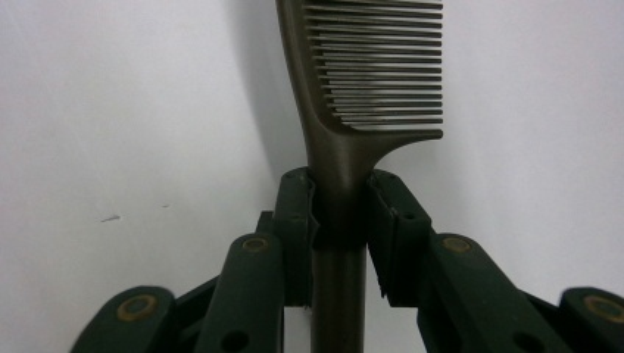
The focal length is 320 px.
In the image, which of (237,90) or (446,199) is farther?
(446,199)

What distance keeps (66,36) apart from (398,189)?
0.379 feet

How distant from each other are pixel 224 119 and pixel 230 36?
1.16 inches

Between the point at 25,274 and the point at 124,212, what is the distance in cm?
4.0

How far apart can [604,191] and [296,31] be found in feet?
0.55

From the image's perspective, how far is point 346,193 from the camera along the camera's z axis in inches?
3.64

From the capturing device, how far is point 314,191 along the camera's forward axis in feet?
0.30

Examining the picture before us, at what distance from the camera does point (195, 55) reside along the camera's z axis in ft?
0.36

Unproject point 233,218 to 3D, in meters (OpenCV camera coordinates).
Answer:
(-0.030, 0.016, 0.123)

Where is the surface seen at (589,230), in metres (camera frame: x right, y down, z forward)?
(0.137, 0.027, 0.156)

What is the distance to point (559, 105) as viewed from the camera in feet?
0.47

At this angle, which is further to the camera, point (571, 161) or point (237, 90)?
point (571, 161)

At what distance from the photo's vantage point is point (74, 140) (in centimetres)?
10.8

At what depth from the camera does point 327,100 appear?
0.09 meters

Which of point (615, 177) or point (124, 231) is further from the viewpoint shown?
point (615, 177)

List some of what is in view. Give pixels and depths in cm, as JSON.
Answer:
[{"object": "comb", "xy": [368, 88], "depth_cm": 9.2}]

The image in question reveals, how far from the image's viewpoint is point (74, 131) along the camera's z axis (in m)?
0.11

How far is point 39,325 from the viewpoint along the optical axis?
116mm
